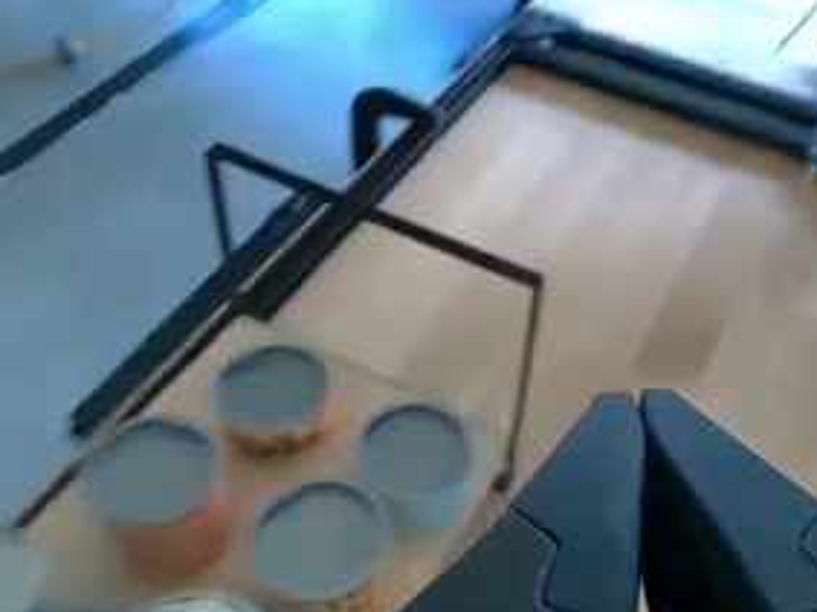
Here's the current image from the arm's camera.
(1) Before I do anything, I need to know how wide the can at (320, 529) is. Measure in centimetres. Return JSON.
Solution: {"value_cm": 6.4}
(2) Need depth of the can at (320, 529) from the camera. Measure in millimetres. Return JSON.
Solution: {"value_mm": 441}
